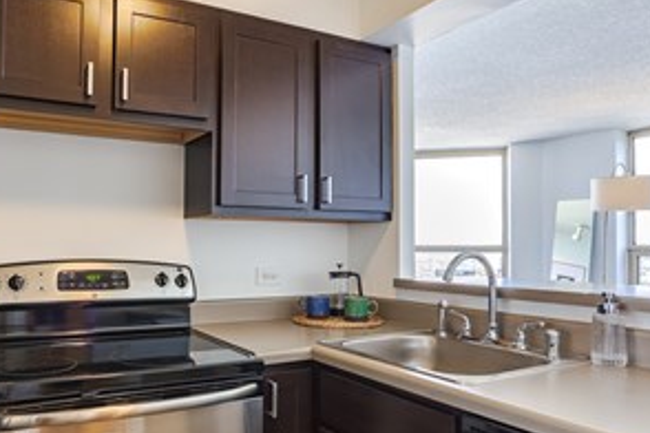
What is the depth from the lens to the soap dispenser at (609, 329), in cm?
155.4
